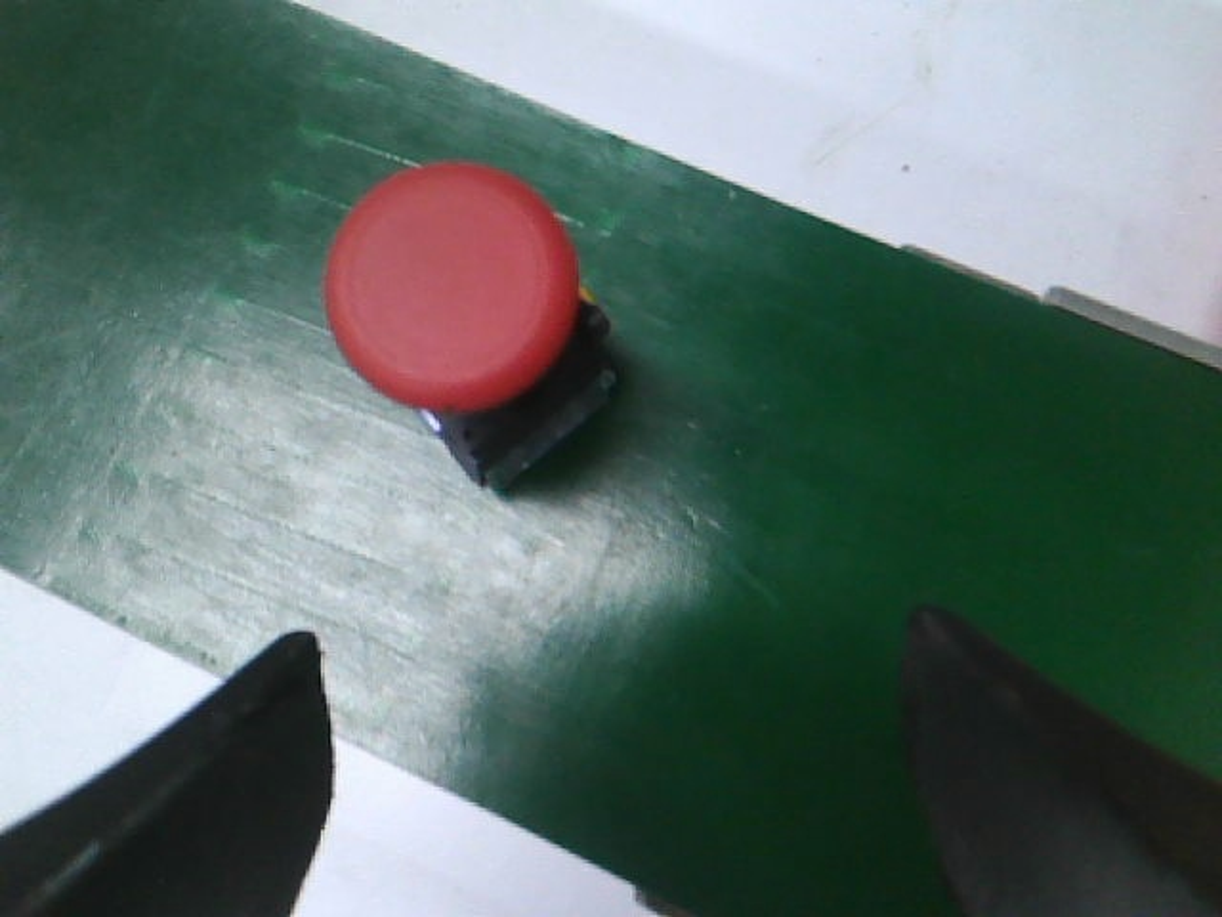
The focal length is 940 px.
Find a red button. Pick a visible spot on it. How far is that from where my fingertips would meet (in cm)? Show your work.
Where the fingertips would meet: at (628, 694), depth ≈ 11.7 cm
Red button: at (451, 268), depth ≈ 13.6 cm
Ahead = object depth − fingertip depth = 13.6 − 11.7 = 1.9 cm
Right of the fingertips ≈ -2.5 cm
Down from the fingertips ≈ -5.6 cm
Total distance = √(ahead² + right² + down²) = √(1.9² + (-2.5)² + (-5.6)²) = 6.4 cm
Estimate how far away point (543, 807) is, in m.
0.195
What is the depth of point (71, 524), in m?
0.210
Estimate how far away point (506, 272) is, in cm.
13.5
